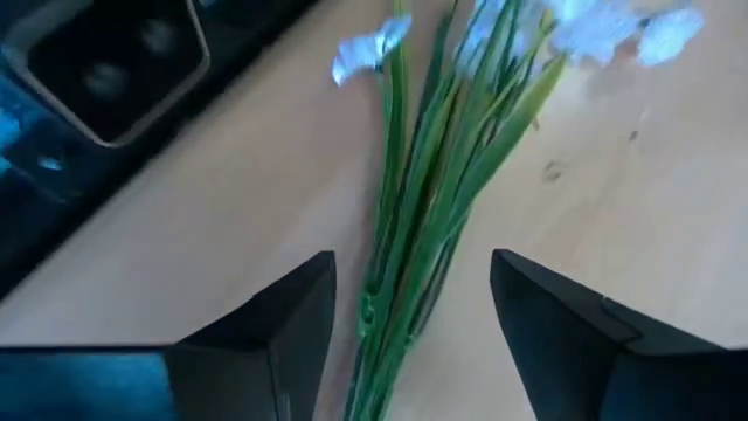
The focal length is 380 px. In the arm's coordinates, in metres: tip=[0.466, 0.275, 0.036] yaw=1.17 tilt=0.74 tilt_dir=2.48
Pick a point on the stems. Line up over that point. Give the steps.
Stems: pixel (409, 253)
Where the gripper would land: (388, 283)
Offset right in the picture ≈ 0.007 m
Offset up in the picture ≈ 0.011 m
Picture right, in the arm's axes = (cos(yaw), sin(yaw)) = (cos(1.17), sin(1.17)) = (0.390, 0.921)
Picture up, in the arm's axes = (-sin(yaw), cos(yaw)) = (-0.921, 0.390)
Move = offset right × picture right + offset up × picture up = 0.007 × (0.390, 0.921) + 0.011 × (-0.921, 0.390) = (-0.007, 0.011) m
New position = tip + move = (0.466, 0.275) + (-0.007, 0.011) = (0.459, 0.286) m
Length of the move = √((-0.007)² + 0.011²) = 0.013 m
Lined up already (within 0.02 m)? 0.013 < 0.02, so yes
